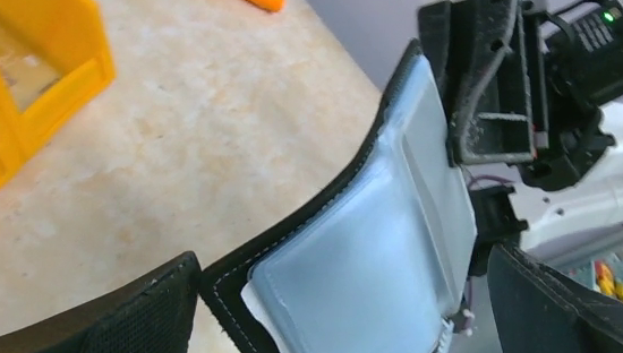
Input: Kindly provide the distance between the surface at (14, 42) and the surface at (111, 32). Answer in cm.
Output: 10.3 cm
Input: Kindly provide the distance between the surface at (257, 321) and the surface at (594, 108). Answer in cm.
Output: 31.8 cm
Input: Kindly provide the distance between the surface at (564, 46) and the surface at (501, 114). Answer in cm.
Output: 11.5 cm
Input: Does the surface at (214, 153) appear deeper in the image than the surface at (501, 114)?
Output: yes
